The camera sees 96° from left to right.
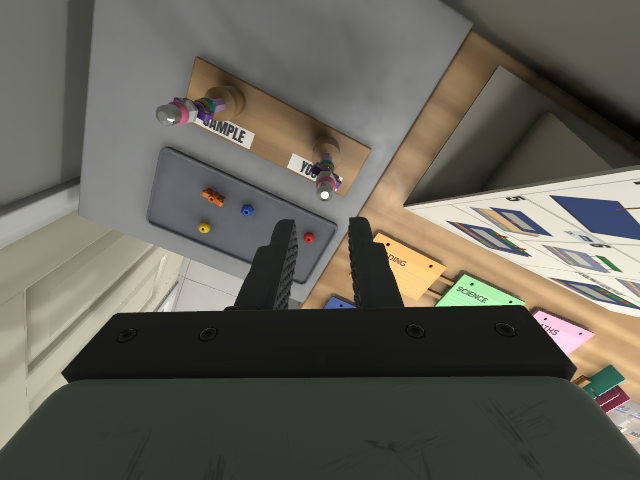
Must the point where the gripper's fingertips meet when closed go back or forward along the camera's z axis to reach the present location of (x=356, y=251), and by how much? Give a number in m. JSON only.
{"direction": "back", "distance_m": 0.037}

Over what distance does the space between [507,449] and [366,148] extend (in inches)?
13.32

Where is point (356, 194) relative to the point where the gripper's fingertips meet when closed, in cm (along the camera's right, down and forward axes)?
(4.7, -5.7, 22.4)

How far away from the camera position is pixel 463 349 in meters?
0.064

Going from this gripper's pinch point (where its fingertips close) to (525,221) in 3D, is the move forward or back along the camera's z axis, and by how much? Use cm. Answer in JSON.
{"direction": "forward", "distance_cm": 11.6}

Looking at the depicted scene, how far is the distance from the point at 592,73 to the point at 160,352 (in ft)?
1.357

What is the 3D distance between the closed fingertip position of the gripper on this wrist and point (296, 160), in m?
0.220

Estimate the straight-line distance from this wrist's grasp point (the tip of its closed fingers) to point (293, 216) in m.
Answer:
0.243

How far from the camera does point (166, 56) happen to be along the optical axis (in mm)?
317

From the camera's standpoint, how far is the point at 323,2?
29.0 cm

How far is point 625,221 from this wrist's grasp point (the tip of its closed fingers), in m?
0.221

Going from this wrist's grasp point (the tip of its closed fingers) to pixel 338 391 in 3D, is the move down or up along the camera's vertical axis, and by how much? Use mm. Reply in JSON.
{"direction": "down", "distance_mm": 33}

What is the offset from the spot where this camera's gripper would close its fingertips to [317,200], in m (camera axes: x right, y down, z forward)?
(-0.005, -0.050, 0.230)

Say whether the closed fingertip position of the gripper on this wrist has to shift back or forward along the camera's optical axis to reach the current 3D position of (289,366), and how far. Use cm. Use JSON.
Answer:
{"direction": "back", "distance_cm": 10.2}

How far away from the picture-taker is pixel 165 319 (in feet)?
0.252

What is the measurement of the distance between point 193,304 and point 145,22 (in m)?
1.439

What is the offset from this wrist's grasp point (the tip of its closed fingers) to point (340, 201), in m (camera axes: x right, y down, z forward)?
(0.026, -0.049, 0.230)

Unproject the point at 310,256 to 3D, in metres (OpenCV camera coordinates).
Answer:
(-0.014, 0.025, 0.434)

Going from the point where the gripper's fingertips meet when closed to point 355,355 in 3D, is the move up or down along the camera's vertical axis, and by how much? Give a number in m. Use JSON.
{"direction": "down", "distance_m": 0.029}

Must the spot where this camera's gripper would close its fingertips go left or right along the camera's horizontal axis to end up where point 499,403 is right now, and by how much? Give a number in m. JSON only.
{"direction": "right", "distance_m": 0.031}
